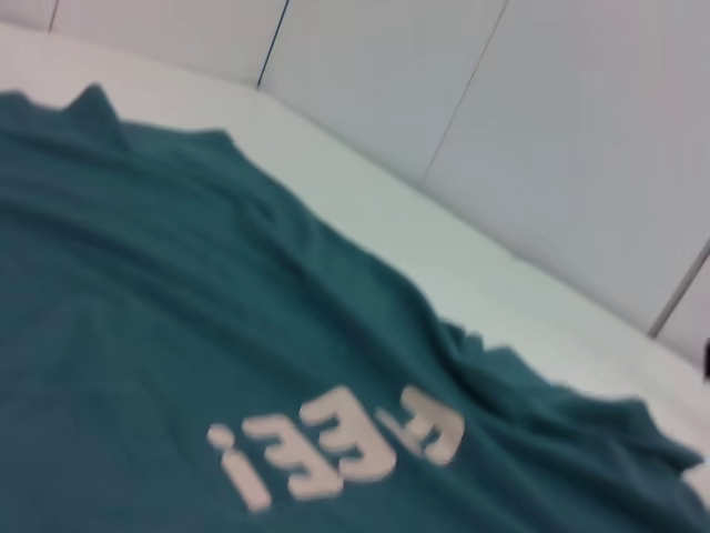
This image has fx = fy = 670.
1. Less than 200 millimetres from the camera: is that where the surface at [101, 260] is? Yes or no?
no
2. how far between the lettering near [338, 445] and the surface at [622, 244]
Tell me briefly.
roughly 615 millimetres
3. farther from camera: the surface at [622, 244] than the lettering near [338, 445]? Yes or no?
yes
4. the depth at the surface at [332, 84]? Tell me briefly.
1120 millimetres.
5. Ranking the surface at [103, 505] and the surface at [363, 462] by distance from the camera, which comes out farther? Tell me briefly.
Looks like the surface at [363, 462].
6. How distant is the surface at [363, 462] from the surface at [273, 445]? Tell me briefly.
approx 48 millimetres
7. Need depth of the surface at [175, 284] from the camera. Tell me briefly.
I'd estimate 419 millimetres.
